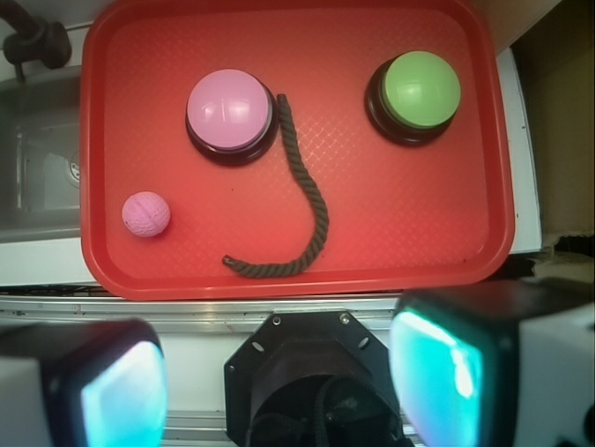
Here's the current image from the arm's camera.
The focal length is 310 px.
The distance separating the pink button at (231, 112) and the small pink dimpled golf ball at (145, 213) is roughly 11.8cm.
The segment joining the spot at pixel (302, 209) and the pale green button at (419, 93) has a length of 15.2cm.
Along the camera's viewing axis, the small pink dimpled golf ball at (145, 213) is 26.9cm out.
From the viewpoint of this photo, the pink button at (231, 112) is 27.1cm away.
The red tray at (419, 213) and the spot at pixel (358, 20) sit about 21.1cm from each other.
